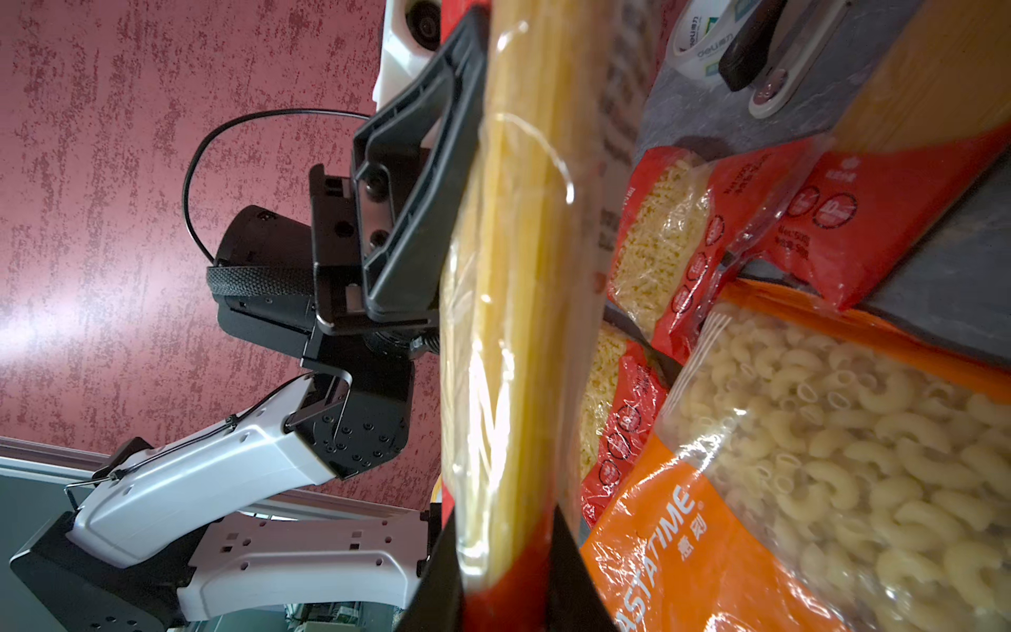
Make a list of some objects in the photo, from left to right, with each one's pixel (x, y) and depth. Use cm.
- red pasta bag: [640, 394]; 31.1 cm
- white tape roll: [697, 41]; 41.6 cm
- black and white tool: [780, 41]; 28.9 cm

